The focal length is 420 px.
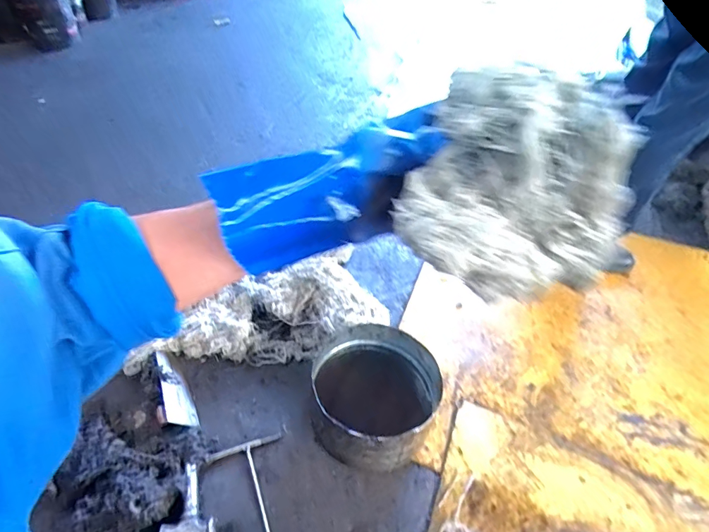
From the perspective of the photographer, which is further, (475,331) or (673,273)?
(673,273)

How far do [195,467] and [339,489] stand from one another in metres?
0.288

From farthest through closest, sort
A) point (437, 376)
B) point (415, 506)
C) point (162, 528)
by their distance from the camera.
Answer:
1. point (437, 376)
2. point (415, 506)
3. point (162, 528)

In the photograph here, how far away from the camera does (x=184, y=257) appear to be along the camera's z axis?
31.8 cm

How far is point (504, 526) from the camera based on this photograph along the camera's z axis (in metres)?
0.811

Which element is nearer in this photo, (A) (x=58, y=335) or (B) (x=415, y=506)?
(A) (x=58, y=335)

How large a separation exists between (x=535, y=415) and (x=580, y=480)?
14.3 centimetres

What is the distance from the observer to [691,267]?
1432 millimetres

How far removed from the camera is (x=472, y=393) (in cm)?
101.5

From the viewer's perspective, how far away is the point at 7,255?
26.2cm

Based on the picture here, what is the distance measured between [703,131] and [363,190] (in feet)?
3.902

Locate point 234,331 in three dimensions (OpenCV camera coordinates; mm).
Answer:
(-295, 159, 989)

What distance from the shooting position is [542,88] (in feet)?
0.810

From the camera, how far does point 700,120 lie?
1.018 metres

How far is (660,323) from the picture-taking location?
1249 millimetres

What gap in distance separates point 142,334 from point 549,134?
331 mm

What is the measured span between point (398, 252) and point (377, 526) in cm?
76.8

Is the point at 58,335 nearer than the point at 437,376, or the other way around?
the point at 58,335

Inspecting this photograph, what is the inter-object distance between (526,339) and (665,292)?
0.512 meters

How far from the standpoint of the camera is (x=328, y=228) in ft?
1.014

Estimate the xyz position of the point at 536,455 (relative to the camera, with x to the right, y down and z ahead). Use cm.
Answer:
(37.6, 39.9, 92.4)

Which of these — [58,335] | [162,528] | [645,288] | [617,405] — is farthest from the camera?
[645,288]

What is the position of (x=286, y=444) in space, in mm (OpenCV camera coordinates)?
(-148, 377, 868)
